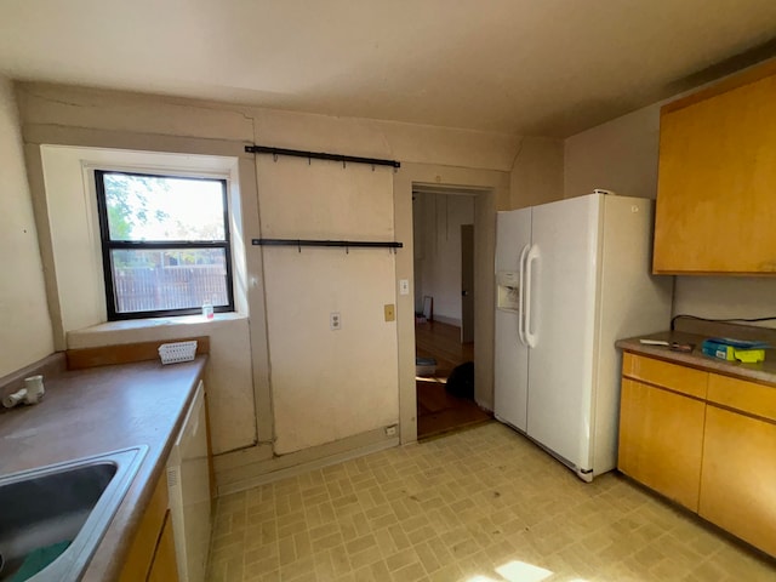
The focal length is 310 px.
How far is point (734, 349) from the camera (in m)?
1.622
